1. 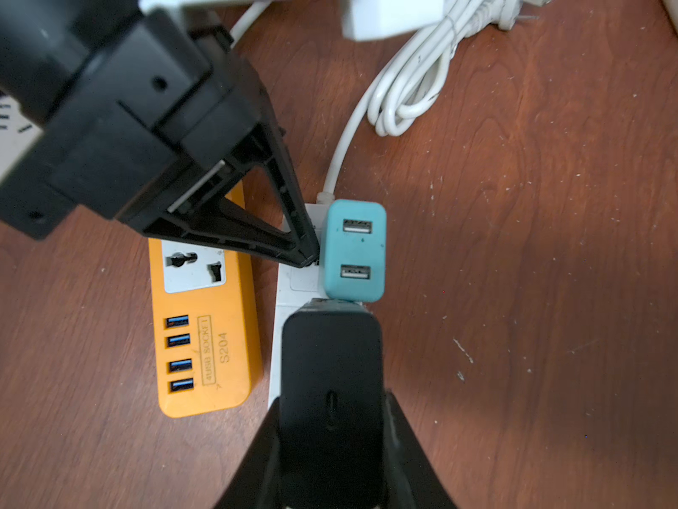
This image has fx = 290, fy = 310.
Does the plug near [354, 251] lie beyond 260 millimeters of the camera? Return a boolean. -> False
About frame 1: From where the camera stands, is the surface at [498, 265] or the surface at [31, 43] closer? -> The surface at [31, 43]
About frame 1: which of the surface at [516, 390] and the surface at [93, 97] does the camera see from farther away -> The surface at [516, 390]
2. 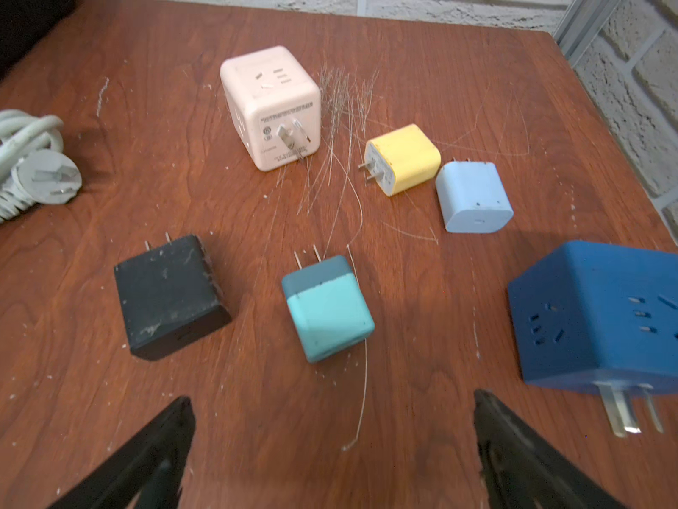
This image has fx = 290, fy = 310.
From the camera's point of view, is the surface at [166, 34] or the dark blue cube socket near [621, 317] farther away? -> The surface at [166, 34]
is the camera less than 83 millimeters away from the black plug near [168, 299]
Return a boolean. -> False
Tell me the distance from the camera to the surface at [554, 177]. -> Approximately 242 millimeters
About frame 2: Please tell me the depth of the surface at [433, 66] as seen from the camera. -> Approximately 302 millimeters
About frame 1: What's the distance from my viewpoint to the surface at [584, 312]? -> Approximately 200 millimeters
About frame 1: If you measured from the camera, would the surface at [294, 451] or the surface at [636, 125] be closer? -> The surface at [294, 451]
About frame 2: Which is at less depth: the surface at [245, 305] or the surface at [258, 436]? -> The surface at [258, 436]
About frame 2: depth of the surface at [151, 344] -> Approximately 143 millimeters
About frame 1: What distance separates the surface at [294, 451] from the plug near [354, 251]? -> Approximately 66 millimeters
